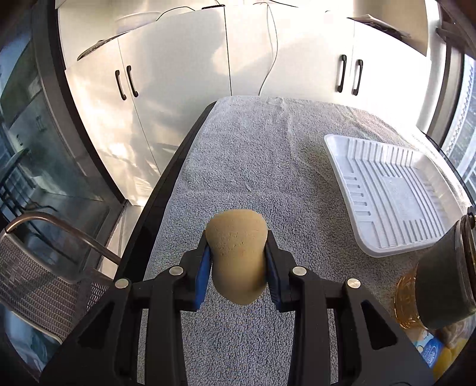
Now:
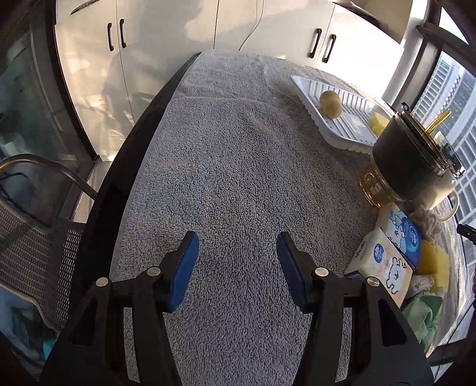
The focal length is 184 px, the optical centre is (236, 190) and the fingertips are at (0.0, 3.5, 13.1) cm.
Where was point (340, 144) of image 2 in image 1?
[377, 254]
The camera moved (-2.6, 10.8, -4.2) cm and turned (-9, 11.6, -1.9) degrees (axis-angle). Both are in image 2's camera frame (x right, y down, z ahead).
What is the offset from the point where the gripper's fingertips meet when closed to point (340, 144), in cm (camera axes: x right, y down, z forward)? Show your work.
Match in image 1: (377, 254)
Lens distortion: too large to triangulate
Estimated depth ≈ 20.7 cm
Right of the camera ≈ 13.6 cm
Down from the camera ≈ -5.9 cm
From the fingertips = (right, down, depth) − fingertips = (13.6, -5.9, 20.7) − (0.0, 3.5, 13.1) = (13.6, -9.4, 7.6) cm
Between the fingers? no
